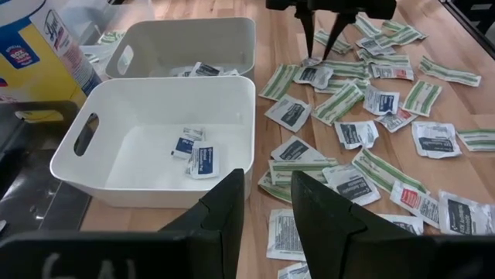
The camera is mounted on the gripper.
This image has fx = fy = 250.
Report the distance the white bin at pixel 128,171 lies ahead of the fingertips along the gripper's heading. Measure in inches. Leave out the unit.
7.3
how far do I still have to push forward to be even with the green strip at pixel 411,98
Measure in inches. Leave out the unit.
10.7
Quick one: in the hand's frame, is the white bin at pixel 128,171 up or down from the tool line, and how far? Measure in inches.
3.4 down
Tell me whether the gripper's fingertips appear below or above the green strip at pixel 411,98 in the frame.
below
